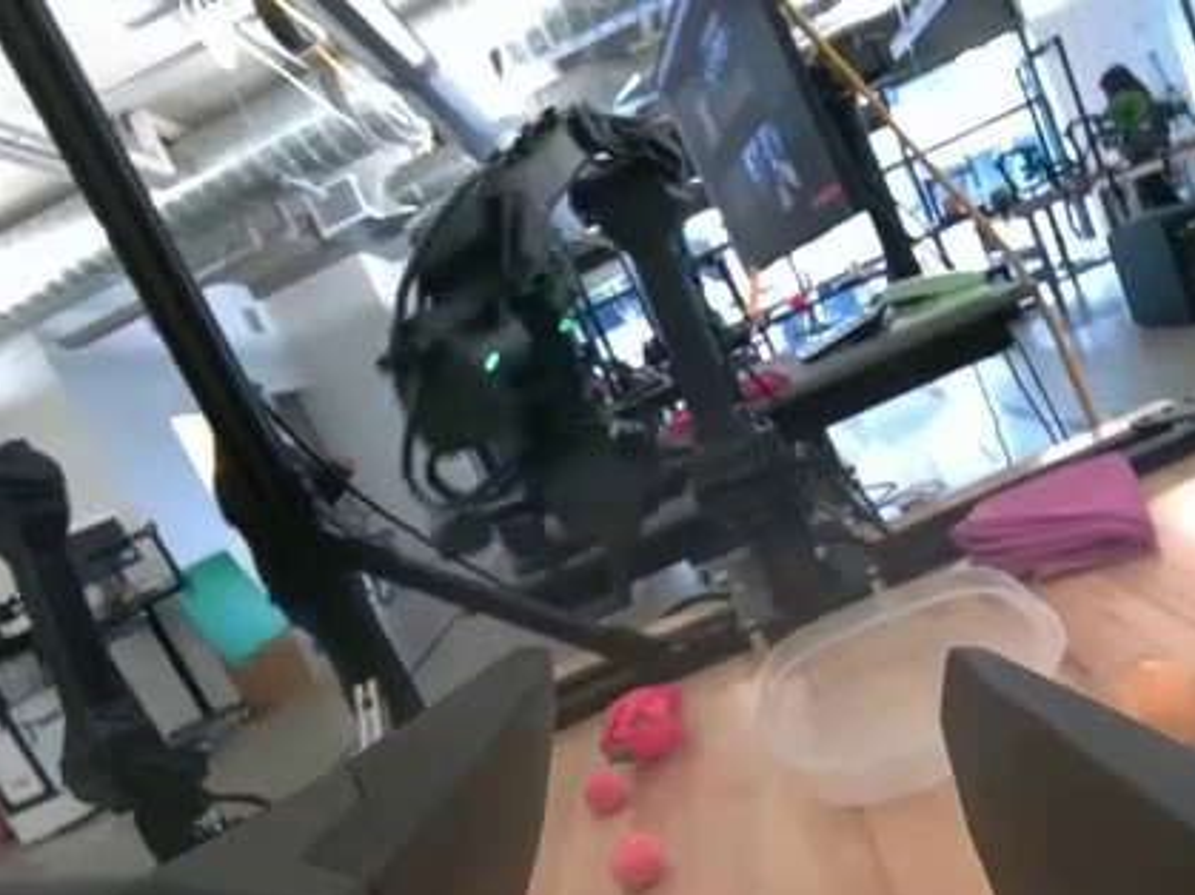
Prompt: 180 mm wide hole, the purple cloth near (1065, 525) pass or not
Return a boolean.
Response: true

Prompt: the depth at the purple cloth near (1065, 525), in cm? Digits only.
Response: 64.7

